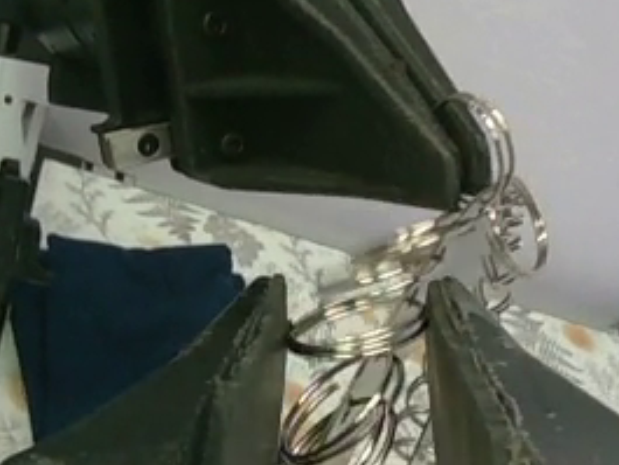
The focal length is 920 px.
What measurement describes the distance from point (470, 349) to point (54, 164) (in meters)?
0.742

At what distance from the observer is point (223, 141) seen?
225 millimetres

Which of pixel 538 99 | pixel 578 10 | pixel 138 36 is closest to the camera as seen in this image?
pixel 138 36

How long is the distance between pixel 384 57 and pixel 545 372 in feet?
0.333

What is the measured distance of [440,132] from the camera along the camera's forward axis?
17.9cm

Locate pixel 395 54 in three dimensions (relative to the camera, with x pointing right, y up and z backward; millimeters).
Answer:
(18, 37, -190)

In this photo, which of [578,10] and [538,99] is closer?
[578,10]

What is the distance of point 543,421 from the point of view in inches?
3.41

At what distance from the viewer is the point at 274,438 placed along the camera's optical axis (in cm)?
13.1

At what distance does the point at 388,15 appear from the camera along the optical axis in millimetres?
196

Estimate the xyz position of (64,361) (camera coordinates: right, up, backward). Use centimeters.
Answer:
(-16.3, -8.5, -62.9)

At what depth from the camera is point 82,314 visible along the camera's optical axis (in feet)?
2.158

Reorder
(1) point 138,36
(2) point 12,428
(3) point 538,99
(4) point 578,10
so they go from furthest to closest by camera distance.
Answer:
(3) point 538,99
(4) point 578,10
(2) point 12,428
(1) point 138,36

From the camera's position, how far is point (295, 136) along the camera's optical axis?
20.7 cm

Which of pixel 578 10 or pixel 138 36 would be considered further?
pixel 578 10

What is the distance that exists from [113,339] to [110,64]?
444 mm

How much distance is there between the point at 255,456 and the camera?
0.358ft

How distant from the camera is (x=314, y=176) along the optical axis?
20.6 cm

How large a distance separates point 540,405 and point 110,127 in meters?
0.166

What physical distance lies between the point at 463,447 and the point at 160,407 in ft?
0.118

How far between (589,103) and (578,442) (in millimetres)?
873

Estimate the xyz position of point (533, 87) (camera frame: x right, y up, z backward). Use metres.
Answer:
(0.221, 0.143, -0.884)
